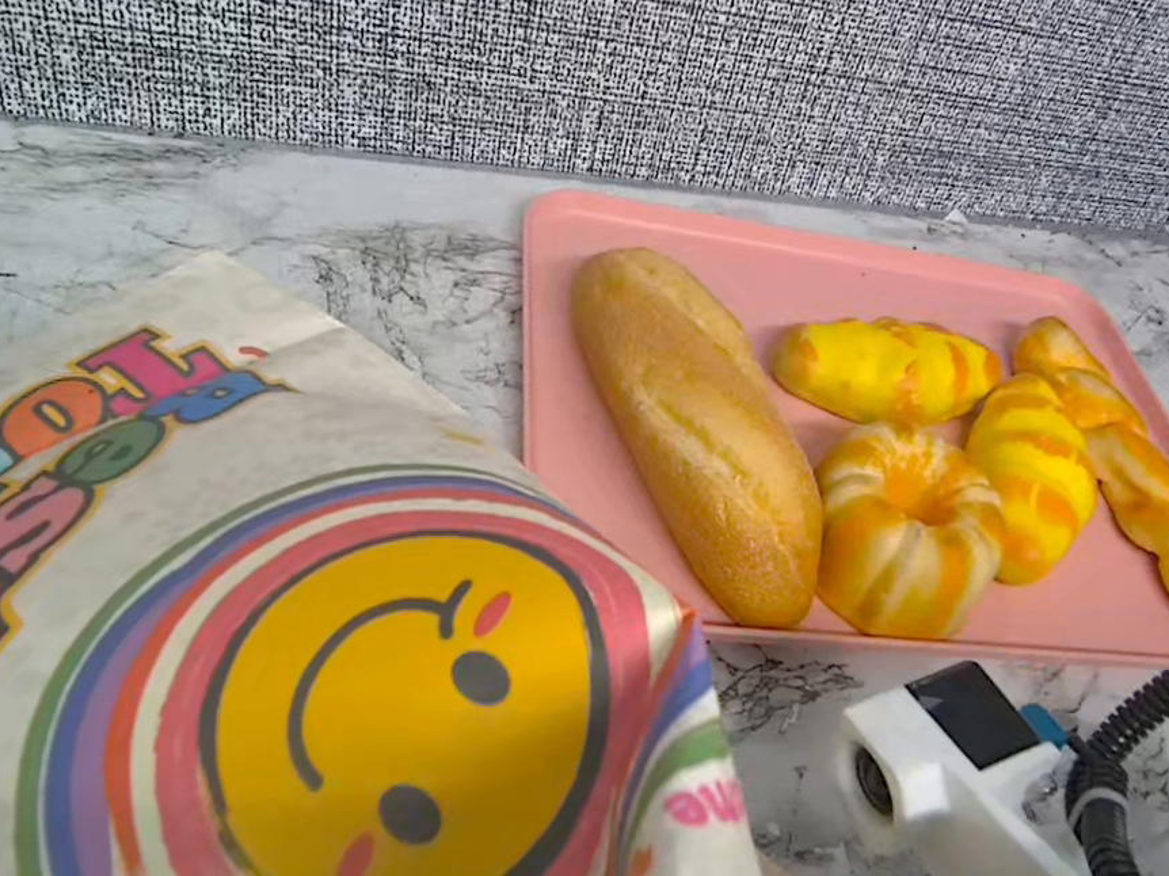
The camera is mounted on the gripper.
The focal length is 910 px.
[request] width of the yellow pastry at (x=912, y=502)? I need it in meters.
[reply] Something like 0.075 m.
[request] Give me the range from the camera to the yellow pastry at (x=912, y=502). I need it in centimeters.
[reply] It's 40.0 cm away.
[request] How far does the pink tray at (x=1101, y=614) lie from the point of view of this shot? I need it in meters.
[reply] Around 0.433 m.
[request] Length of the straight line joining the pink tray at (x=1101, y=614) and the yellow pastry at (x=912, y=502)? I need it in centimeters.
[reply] Close to 11.8 cm.
